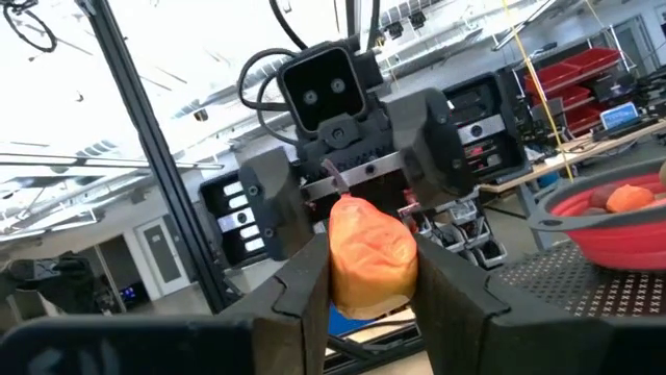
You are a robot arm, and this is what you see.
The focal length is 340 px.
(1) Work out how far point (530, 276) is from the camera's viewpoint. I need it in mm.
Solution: about 439 millimetres
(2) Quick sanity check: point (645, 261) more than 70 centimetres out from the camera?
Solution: no
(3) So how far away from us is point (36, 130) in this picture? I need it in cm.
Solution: about 344.7 centimetres
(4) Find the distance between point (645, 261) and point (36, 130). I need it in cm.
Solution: about 465.1 centimetres
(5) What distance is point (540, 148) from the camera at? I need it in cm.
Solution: about 242.7 centimetres
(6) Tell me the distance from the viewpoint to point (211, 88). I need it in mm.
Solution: about 4236 millimetres
